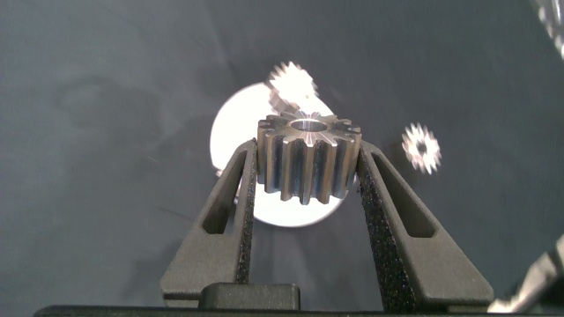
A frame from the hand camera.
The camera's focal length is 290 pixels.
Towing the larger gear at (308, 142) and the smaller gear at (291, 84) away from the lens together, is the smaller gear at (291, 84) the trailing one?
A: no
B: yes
A
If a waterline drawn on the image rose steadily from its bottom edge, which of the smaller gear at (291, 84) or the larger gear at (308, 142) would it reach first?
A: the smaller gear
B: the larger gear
B
